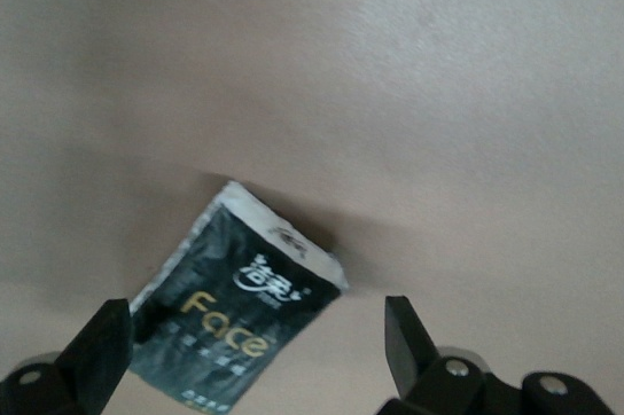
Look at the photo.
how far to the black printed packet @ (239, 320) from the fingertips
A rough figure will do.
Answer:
~2 cm.
